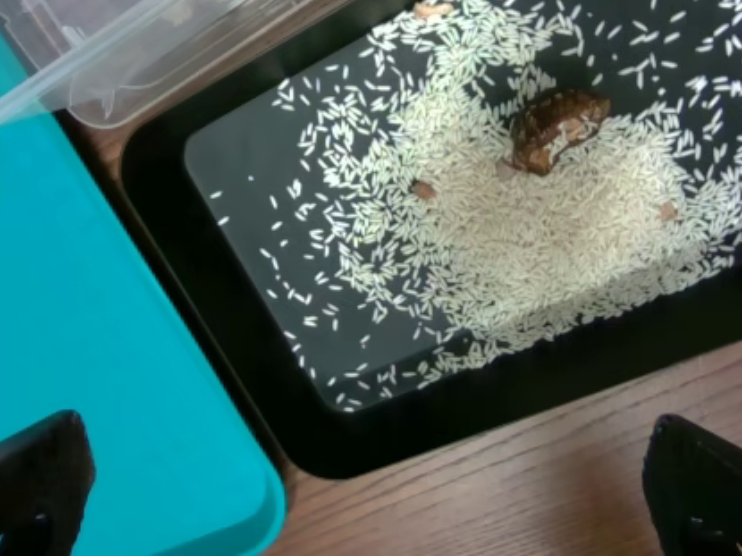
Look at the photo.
How do I reposition the tool tip sideways and up or down so it's aimed at the brown food scrap at (567, 115)? I need it in centimeters. Answer in JSON. Use signs: + is right and up.
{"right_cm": 8.0, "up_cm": 1.7}
Depth of the brown food scrap at (567, 115) from the viewer? I need it in centimeters. Answer in JSON.
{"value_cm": 23.1}
